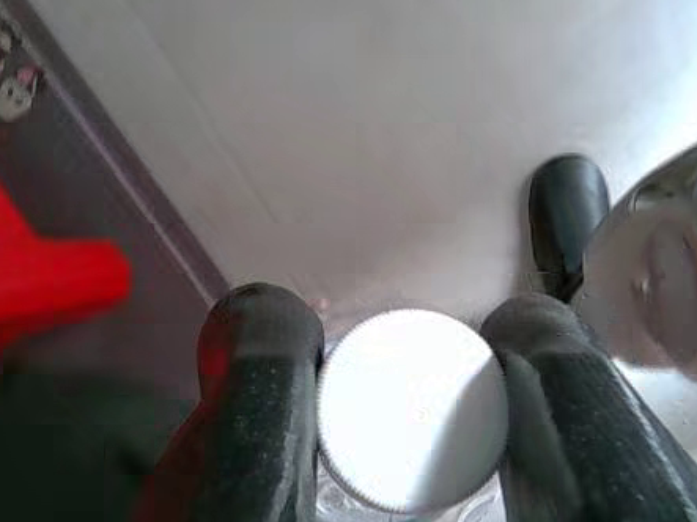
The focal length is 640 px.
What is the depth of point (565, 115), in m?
0.58
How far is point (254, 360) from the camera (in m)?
0.08
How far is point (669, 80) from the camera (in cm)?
55.7
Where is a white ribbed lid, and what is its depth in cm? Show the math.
Pixel: (413, 415)
Endpoints: (413, 310), (413, 511)
Size in pixels = 511 - 310 = 201 px
True size ~ 2.6 cm
Distance from the camera = focal length * true size / size in pixels = 640 * 2.6 / 201 = 8.3 cm
